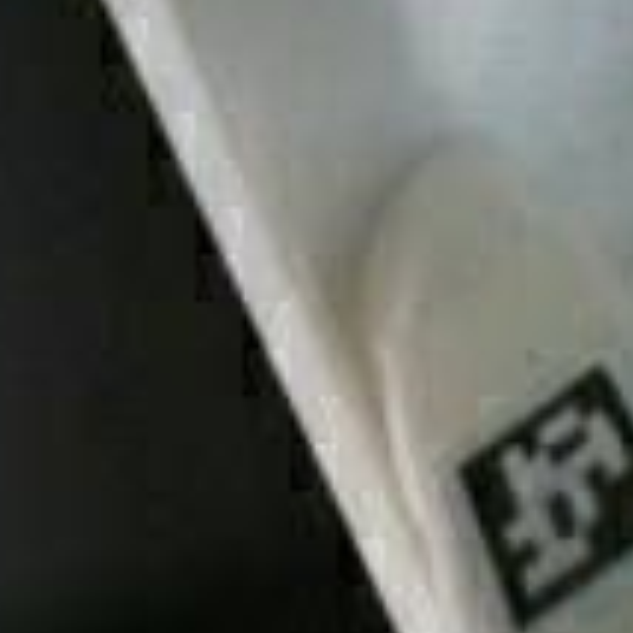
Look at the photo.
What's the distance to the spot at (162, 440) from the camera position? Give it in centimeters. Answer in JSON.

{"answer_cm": 17.8}

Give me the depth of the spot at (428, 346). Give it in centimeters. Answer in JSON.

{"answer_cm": 14.2}

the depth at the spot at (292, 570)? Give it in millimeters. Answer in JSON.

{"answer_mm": 190}

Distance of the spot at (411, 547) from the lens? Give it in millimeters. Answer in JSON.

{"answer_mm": 159}

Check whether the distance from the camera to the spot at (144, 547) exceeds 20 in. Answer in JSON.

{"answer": false}

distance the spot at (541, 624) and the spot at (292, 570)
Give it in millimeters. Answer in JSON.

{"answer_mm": 88}

